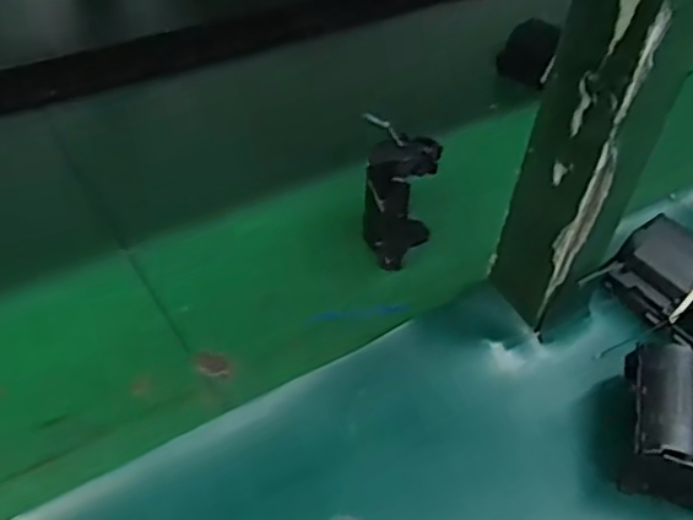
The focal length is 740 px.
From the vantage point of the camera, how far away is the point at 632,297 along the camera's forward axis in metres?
0.426

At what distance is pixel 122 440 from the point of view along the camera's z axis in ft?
1.183

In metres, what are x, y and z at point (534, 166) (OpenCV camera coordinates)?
(0.090, -0.045, 0.358)

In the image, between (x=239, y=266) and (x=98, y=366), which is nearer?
(x=98, y=366)

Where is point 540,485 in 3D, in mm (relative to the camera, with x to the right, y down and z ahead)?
(94, 109, 359)

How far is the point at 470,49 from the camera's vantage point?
0.625 m

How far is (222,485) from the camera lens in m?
0.332

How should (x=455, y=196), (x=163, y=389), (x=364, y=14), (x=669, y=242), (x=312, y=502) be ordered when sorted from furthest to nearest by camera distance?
(x=364, y=14) → (x=455, y=196) → (x=669, y=242) → (x=163, y=389) → (x=312, y=502)

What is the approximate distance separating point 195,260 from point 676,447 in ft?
0.892

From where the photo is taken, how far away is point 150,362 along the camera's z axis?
0.390m

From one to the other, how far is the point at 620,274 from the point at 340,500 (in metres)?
0.213

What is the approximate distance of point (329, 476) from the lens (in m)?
0.340

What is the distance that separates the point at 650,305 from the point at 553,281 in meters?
0.082

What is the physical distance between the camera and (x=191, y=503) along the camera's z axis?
0.326 meters

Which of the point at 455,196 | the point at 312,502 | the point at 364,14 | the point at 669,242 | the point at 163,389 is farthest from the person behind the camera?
the point at 364,14

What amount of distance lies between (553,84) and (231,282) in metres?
0.210

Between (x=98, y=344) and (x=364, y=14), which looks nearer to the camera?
(x=98, y=344)

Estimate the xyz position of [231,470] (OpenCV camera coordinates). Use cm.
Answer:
(-5.2, 9.5, 33.7)

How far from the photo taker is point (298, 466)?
13.43 inches

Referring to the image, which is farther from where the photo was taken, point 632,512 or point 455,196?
point 455,196

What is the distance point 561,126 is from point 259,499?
215mm

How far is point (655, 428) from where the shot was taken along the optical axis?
33.3 cm

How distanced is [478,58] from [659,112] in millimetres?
323
